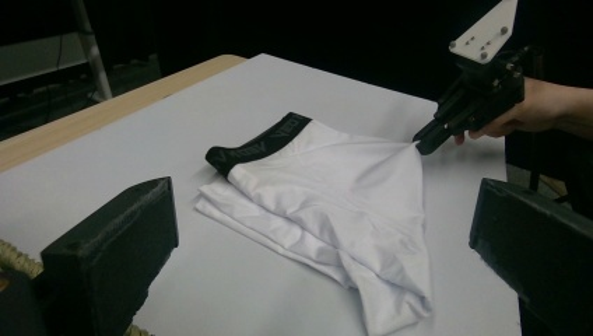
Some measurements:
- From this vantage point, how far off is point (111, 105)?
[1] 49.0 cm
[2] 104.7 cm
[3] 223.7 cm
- 1
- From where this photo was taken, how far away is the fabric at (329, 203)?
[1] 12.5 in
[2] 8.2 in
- 1
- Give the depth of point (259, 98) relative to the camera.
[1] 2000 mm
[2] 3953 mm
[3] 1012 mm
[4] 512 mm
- 4
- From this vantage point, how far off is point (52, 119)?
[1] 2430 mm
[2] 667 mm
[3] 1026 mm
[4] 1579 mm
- 4
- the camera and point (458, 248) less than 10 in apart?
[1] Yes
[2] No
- 2
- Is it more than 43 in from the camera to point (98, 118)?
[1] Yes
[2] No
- 2
